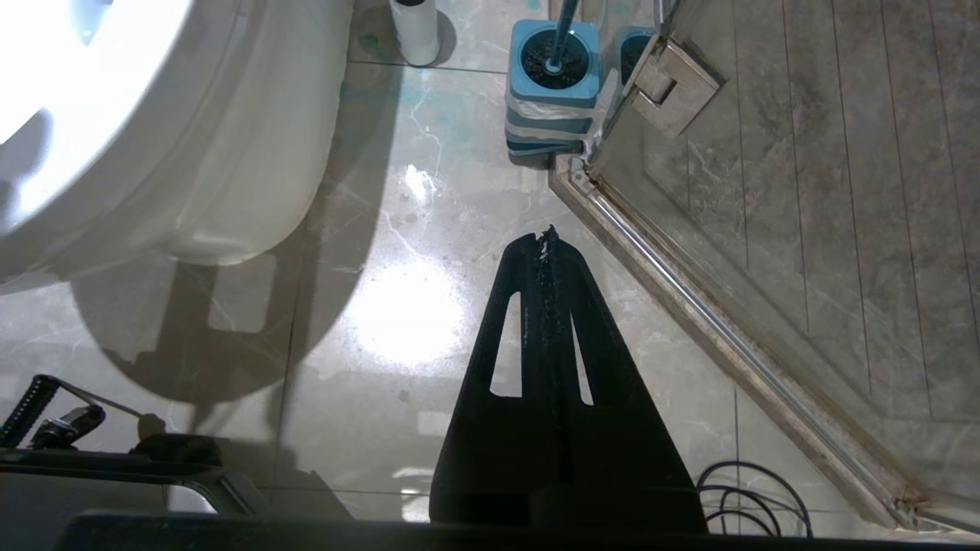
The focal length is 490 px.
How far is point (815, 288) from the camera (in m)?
0.48
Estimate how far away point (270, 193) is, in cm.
58.5
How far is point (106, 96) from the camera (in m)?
0.28
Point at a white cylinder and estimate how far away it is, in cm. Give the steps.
Position in the image: (413, 27)
Endpoints: (397, 34), (437, 30)
Apparent span = sqrt((437 - 397)**2 + (34 - 30)**2) = 40 px
True span ~ 5.6 cm
Distance = focal length * true span / apparent span = 490 * 5.6 / 40 = 68.6 cm
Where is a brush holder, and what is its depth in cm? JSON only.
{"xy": [553, 73], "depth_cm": 50.3}
